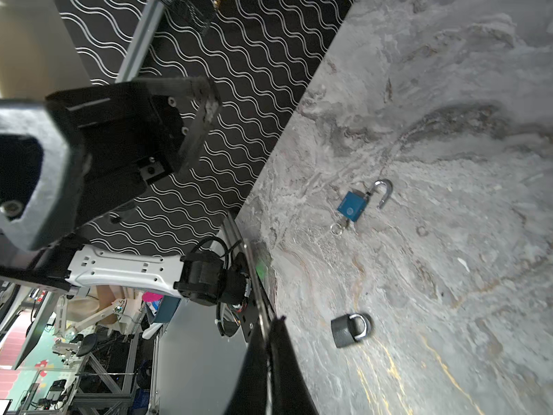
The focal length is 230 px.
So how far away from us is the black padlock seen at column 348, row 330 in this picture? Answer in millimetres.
294 mm
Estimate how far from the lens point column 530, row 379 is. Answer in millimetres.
183 mm
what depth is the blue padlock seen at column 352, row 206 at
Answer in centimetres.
35.5 cm
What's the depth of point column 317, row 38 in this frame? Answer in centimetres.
66.1 cm
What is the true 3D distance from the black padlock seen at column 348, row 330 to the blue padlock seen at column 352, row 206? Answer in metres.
0.158 m
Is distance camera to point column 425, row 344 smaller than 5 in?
No
